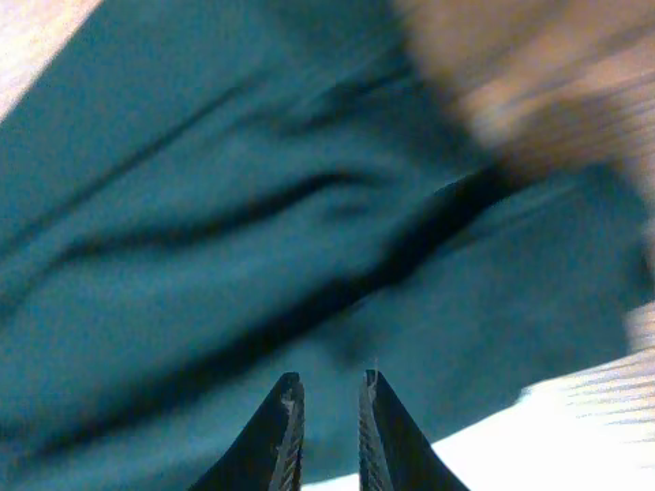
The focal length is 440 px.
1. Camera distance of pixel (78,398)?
26.8 centimetres
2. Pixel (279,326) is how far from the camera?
21.9 centimetres
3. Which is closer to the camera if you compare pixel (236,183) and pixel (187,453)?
pixel (236,183)
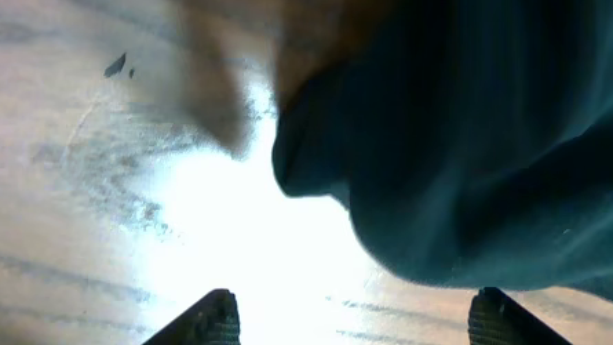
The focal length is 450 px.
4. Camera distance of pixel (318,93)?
11.3 centimetres
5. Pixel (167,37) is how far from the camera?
10.5 centimetres
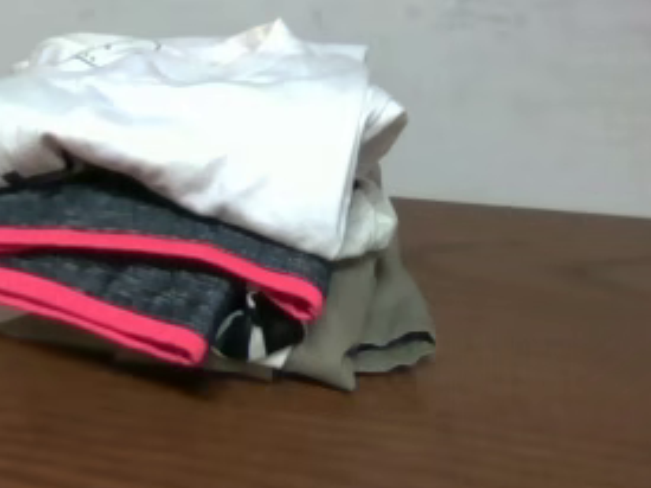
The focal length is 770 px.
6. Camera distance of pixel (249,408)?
37.2 centimetres
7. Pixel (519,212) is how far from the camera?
61.4 centimetres
